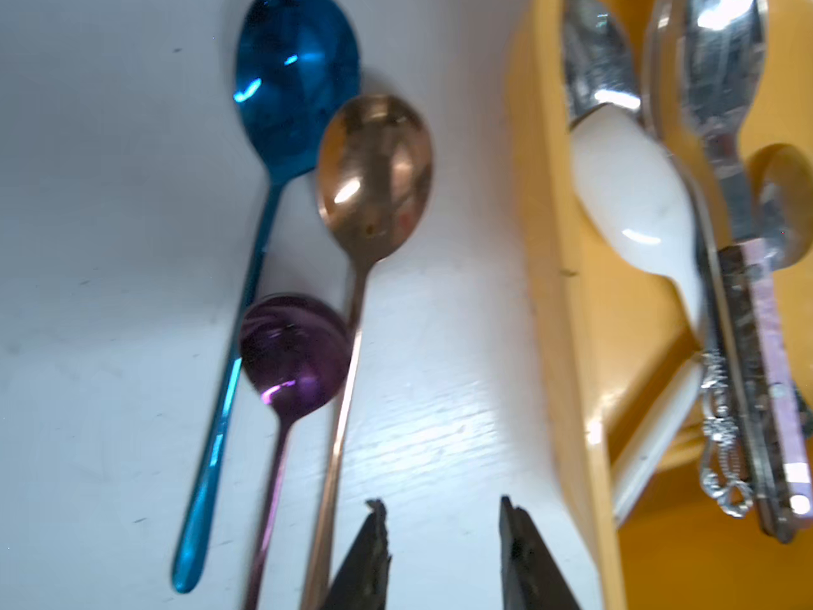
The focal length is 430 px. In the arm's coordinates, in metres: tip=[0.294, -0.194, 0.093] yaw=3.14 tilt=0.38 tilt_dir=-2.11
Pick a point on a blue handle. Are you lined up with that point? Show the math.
Blue handle: at (194, 536)
Spot straight below the gripper: (405, 389)
Error right in the picture ~ -0.084 m
Error up in the picture ~ -0.050 m
Picture right, in the arm's axes = (cos(yaw), sin(yaw)) = (cos(3.14), sin(3.14)) = (-1.000, 0.002)
Picture up, in the arm's axes = (-sin(yaw), cos(yaw)) = (-0.002, -1.000)
Move = error right * picture right + error up * picture up = -0.084 * (-1.000, 0.002) + (-0.050) * (-0.002, -1.000) = (0.084, 0.050) m
New position = tip + move = (0.294, -0.194) + (0.084, 0.050) = (0.378, -0.144) m
Distance to move = sqrt(0.084**2 + 0.050**2) = 0.098 m
Lined up (within 0.02 m)? 0.098 >= 0.02, so no
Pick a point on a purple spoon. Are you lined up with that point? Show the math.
Purple spoon: at (292, 334)
Spot straight below the gripper: (405, 389)
Error right in the picture ~ -0.039 m
Error up in the picture ~ 0.029 m
Picture right, in the arm's axes = (cos(yaw), sin(yaw)) = (cos(3.14), sin(3.14)) = (-1.000, 0.002)
Picture up, in the arm's axes = (-sin(yaw), cos(yaw)) = (-0.002, -1.000)
Move = error right * picture right + error up * picture up = -0.039 * (-1.000, 0.002) + 0.029 * (-0.002, -1.000) = (0.039, -0.029) m
New position = tip + move = (0.294, -0.194) + (0.039, -0.029) = (0.333, -0.223) m
Distance to move = sqrt(0.039**2 + (-0.029)**2) = 0.049 m
Lined up (within 0.02 m)? 0.049 >= 0.02, so no
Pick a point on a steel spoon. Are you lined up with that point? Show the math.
Steel spoon: at (296, 60)
Spot straight below the gripper: (405, 389)
Error right in the picture ~ -0.034 m
Error up in the picture ~ 0.108 m
Picture right, in the arm's axes = (cos(yaw), sin(yaw)) = (cos(3.14), sin(3.14)) = (-1.000, 0.002)
Picture up, in the arm's axes = (-sin(yaw), cos(yaw)) = (-0.002, -1.000)
Move = error right * picture right + error up * picture up = -0.034 * (-1.000, 0.002) + 0.108 * (-0.002, -1.000) = (0.034, -0.108) m
New position = tip + move = (0.294, -0.194) + (0.034, -0.108) = (0.328, -0.302) m
Distance to move = sqrt(0.034**2 + (-0.108)**2) = 0.113 m
Lined up (within 0.02 m)? 0.113 >= 0.02, so no
